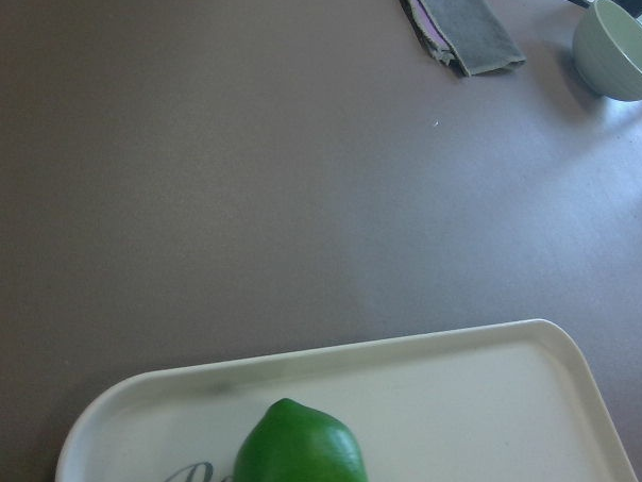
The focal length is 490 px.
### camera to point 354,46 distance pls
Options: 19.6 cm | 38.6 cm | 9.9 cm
38.6 cm

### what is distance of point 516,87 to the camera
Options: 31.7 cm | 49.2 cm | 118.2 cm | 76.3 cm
49.2 cm

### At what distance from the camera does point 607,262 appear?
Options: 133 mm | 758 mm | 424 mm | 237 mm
424 mm

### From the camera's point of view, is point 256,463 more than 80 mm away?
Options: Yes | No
Yes

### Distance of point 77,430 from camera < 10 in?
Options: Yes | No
Yes

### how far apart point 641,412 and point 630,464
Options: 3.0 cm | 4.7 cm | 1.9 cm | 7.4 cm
4.7 cm

